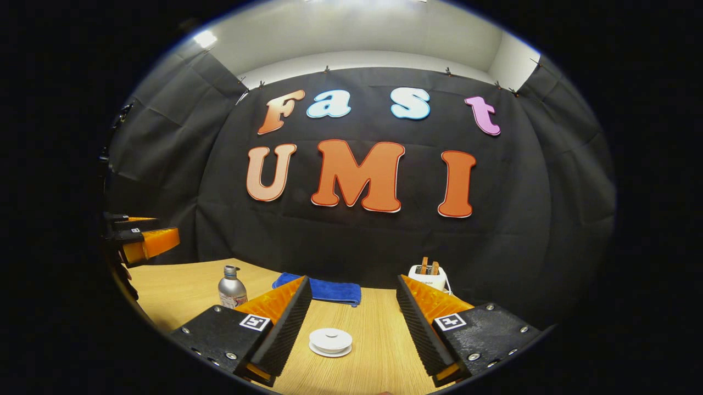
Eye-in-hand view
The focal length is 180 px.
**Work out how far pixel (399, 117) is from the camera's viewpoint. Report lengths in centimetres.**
73.1

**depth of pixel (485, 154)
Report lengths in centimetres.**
61.4

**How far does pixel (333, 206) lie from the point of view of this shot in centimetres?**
73.3

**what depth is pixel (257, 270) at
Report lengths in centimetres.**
72.7

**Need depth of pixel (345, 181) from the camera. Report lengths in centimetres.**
73.0

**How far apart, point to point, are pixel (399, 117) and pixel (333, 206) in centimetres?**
57.5

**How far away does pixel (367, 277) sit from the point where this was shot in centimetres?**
69.2

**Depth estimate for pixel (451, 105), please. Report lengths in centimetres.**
69.0

